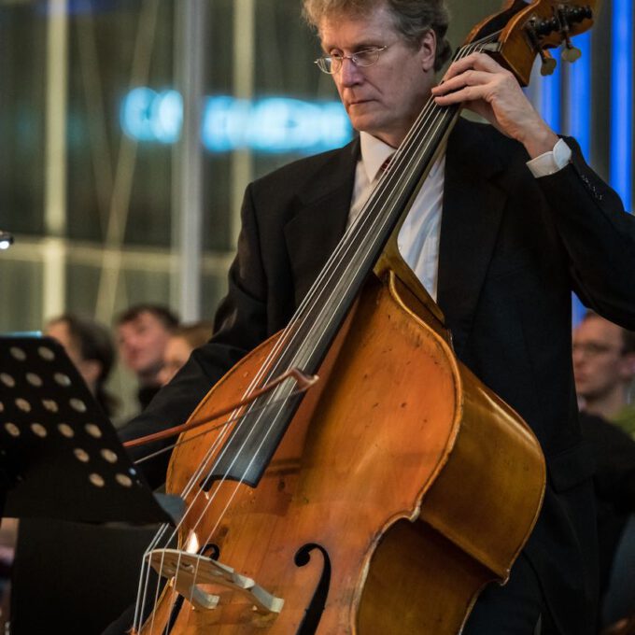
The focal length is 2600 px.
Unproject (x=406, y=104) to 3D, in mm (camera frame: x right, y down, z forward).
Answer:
(154, -369, 4492)

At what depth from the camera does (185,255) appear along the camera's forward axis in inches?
557

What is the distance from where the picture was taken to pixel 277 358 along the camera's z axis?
4059 mm

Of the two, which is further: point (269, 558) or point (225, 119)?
point (225, 119)

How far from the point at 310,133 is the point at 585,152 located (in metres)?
2.15

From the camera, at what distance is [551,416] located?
4324 mm

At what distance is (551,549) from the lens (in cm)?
423

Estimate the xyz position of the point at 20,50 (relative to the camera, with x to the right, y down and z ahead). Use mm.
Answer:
(-1649, -1478, 14414)

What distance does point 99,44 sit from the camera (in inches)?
567

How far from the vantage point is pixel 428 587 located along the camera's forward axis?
146 inches

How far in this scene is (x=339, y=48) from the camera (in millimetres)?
4477

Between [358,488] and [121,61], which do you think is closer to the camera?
[358,488]

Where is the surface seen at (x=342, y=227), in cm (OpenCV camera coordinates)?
(4, -16, 471)

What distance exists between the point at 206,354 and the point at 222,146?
9.24 meters

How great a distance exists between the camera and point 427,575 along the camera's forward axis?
3695 millimetres

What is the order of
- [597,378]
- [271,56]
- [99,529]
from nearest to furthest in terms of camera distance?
[99,529] < [597,378] < [271,56]

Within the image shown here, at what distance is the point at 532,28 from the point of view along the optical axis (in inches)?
176

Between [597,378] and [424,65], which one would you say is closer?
[424,65]

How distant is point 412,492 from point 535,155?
86cm

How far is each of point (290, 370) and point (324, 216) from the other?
104cm

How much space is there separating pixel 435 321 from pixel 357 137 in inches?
38.4

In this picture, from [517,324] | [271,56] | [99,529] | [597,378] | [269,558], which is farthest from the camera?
[271,56]

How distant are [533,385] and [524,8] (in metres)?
0.67
